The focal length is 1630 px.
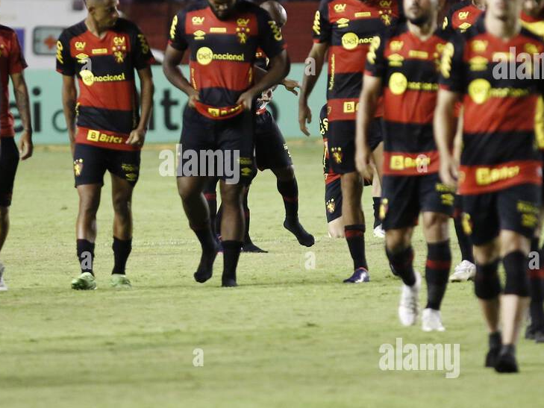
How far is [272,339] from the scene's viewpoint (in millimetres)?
9848

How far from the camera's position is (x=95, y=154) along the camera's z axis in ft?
40.8

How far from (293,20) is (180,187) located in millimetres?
18275

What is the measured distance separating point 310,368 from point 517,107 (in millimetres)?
1782

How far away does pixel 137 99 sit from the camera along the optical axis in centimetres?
1265

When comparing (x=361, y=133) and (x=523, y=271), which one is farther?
(x=361, y=133)

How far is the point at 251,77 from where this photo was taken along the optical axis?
1255 centimetres

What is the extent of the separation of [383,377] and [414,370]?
276 millimetres

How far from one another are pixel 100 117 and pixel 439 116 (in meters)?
4.38

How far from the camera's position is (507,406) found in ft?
25.3

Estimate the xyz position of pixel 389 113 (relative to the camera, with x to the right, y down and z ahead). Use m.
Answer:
(0.74, -0.57, 10.28)

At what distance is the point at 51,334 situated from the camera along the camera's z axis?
10.0 meters

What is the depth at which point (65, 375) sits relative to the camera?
8564 millimetres

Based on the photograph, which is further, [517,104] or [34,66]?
[34,66]

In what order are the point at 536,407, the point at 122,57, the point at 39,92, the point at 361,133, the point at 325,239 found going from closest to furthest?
1. the point at 536,407
2. the point at 361,133
3. the point at 122,57
4. the point at 325,239
5. the point at 39,92

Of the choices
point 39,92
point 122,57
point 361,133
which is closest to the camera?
point 361,133

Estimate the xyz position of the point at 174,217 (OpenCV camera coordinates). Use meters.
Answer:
(-1.08, 0.15, 17.94)

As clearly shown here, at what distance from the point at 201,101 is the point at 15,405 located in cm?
511

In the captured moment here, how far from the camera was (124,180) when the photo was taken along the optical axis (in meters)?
12.4

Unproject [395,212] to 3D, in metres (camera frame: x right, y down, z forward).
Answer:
(0.77, 0.06, 10.20)

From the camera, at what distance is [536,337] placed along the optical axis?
382 inches

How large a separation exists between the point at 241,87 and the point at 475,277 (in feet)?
13.2

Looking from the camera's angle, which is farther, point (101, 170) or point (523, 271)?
point (101, 170)
